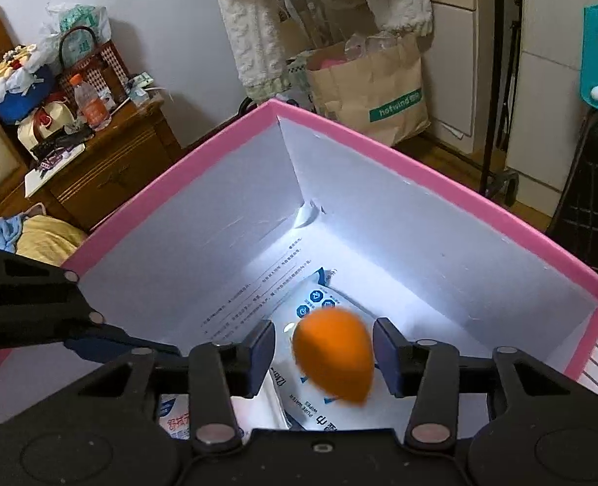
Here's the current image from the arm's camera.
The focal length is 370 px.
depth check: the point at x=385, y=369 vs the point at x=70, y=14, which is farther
My answer is the point at x=70, y=14.

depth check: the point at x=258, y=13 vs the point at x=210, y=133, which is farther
My answer is the point at x=210, y=133.

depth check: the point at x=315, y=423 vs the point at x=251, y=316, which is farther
My answer is the point at x=251, y=316.

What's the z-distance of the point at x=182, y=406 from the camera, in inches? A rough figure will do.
Roughly 7in.

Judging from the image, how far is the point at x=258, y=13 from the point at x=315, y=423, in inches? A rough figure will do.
30in or so.

